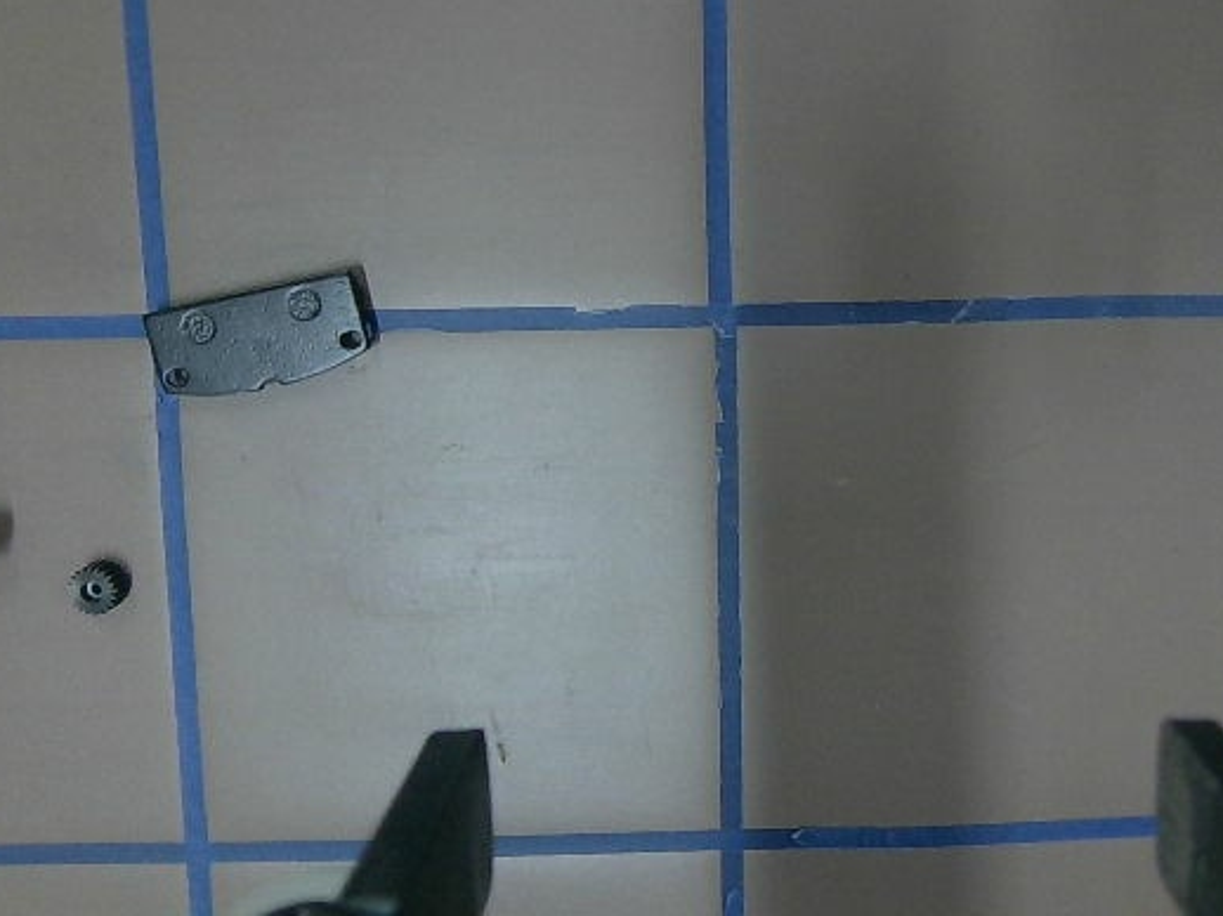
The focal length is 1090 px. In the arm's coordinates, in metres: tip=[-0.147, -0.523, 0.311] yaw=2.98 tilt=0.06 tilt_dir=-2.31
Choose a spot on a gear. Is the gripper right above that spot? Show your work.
Gear: pixel (102, 584)
Where the gripper would land: (744, 437)
Offset right in the picture: about -0.276 m
Offset up in the picture: about -0.056 m
Picture right, in the arm's axes = (cos(yaw), sin(yaw)) = (cos(2.98), sin(2.98)) = (-0.987, 0.161)
Picture up, in the arm's axes = (-sin(yaw), cos(yaw)) = (-0.161, -0.987)
Move = offset right * picture right + offset up * picture up = -0.276 * (-0.987, 0.161) + (-0.056) * (-0.161, -0.987) = (0.281, 0.011) m
New position = tip + move = (-0.147, -0.523) + (0.281, 0.011) = (0.134, -0.512) m
Length of the move = sqrt(0.281^2 + 0.011^2) = 0.281 m
Lined up (within 0.02 m)? 0.281 >= 0.02, so no
